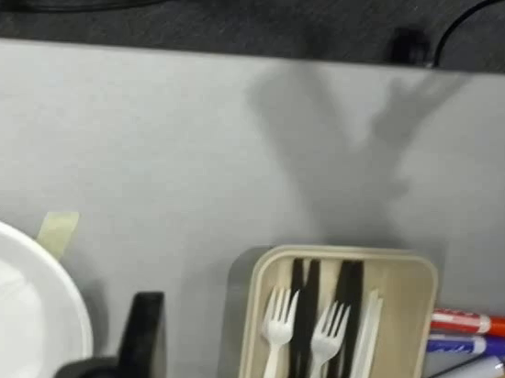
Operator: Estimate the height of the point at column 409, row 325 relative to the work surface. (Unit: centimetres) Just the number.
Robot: 3.2
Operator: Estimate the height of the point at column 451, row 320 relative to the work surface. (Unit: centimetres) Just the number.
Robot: 1.7
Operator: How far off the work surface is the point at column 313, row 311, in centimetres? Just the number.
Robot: 1.7
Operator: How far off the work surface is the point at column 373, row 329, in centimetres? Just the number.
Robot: 1.8
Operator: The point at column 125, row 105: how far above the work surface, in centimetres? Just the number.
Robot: 0.0
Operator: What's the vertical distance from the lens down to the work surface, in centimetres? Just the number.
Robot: 50.9
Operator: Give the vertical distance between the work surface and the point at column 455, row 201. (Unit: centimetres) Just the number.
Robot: 0.0
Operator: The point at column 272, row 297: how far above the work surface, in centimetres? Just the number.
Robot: 1.6
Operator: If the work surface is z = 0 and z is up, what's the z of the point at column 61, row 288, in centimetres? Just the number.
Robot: 1.9
